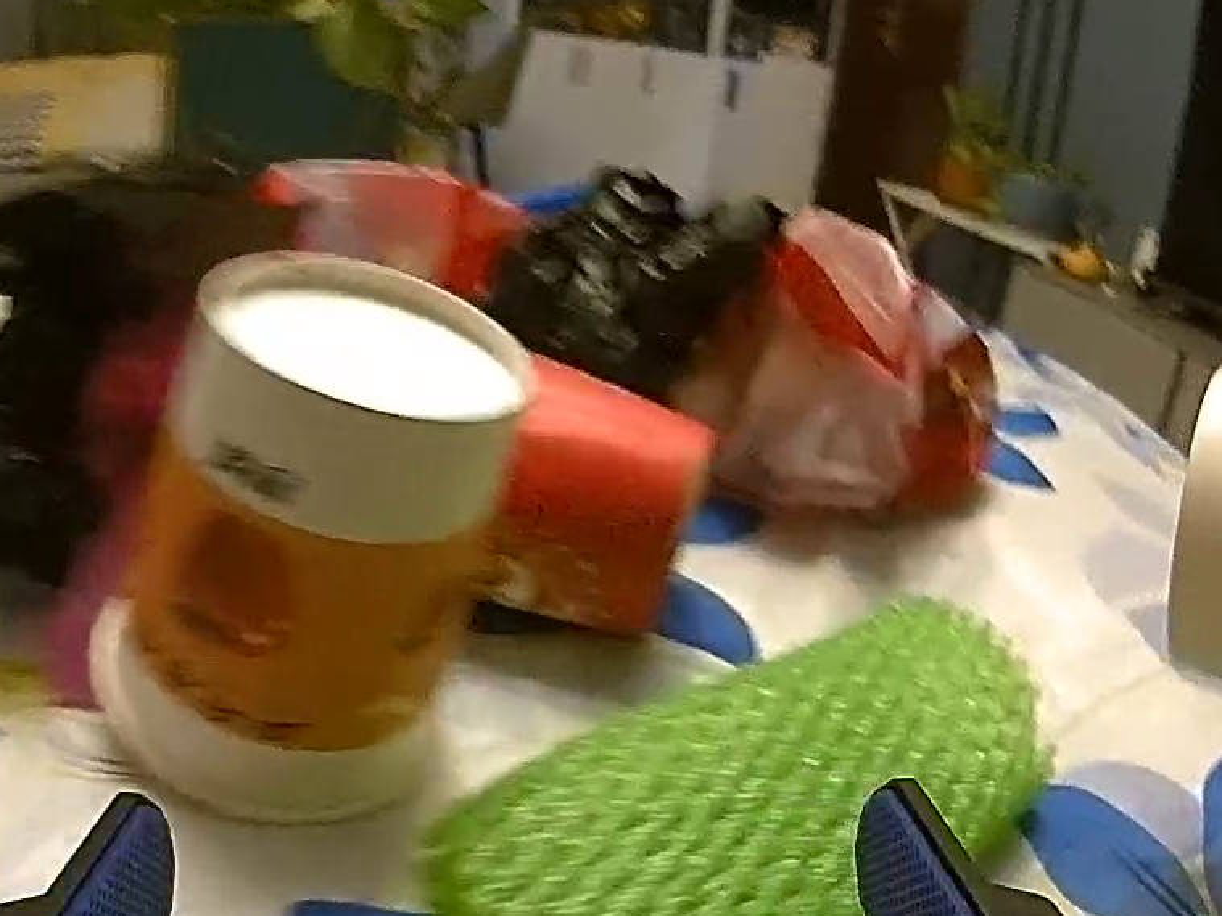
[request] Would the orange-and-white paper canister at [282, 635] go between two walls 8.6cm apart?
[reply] yes
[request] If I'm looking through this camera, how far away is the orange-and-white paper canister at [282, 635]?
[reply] 15.2cm
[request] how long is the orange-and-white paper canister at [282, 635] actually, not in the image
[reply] 10.3cm
